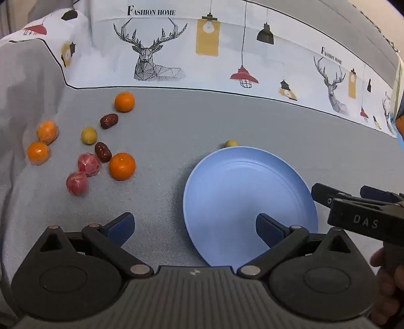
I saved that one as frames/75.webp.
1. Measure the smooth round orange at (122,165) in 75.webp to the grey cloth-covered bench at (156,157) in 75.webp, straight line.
0.059 meters
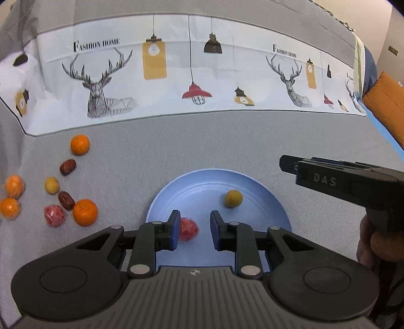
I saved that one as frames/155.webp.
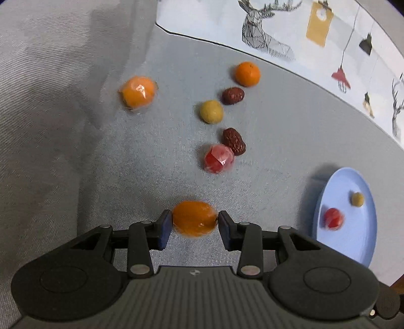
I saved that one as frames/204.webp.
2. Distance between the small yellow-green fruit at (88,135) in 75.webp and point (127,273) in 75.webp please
0.254 meters
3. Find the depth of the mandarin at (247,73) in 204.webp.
0.234 meters
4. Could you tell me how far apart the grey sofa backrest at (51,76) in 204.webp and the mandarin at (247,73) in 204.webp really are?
0.237 meters
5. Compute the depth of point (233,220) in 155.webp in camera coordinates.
0.258 meters
